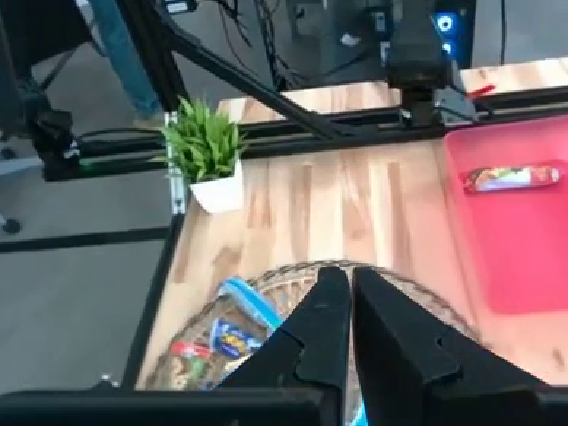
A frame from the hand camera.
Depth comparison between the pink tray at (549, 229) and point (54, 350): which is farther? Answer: Point (54, 350), by depth.
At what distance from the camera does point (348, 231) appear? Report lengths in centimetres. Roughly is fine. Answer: 62 centimetres, roughly.
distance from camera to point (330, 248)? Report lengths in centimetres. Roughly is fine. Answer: Estimated at 61 centimetres.
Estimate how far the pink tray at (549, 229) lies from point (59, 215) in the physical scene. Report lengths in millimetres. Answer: Approximately 1978 millimetres.
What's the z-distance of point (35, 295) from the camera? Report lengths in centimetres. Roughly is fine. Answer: It's 177 centimetres away.
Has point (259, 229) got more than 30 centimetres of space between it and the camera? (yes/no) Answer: Yes
